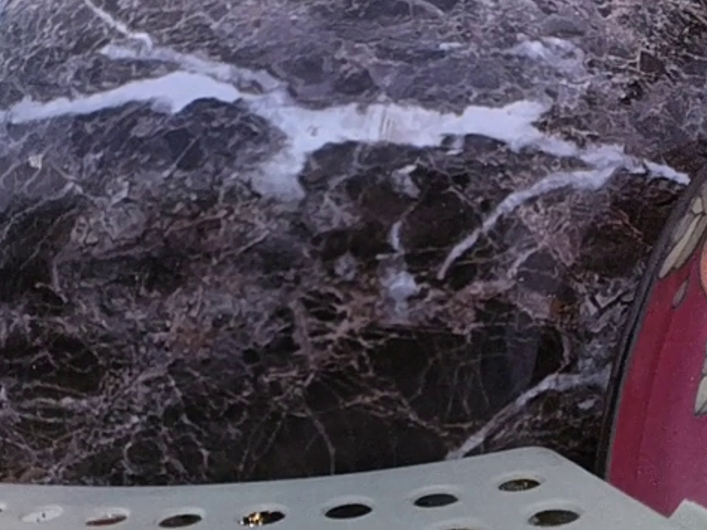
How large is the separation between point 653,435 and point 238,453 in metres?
0.09

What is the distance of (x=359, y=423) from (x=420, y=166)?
5.4cm

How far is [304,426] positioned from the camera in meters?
0.10

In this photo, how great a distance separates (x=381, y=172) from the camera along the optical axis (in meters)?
0.10

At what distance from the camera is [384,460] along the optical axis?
101 millimetres

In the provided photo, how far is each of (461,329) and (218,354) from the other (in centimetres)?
4.9

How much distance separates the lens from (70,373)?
0.326 ft

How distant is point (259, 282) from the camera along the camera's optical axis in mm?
101

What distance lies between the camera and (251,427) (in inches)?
3.94

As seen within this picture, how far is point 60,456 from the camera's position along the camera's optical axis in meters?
0.10

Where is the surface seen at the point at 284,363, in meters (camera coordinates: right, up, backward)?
(-0.014, -0.020, -0.101)

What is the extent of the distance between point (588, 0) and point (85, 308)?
13.7cm

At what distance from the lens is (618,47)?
105mm

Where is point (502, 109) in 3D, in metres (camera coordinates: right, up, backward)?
(0.032, 0.033, -0.104)

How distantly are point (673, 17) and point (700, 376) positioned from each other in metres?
0.09

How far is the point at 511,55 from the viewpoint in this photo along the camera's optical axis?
10.4 centimetres

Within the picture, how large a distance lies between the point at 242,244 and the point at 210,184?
0.047 feet

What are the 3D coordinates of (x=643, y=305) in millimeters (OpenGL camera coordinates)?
(56, -8, -89)
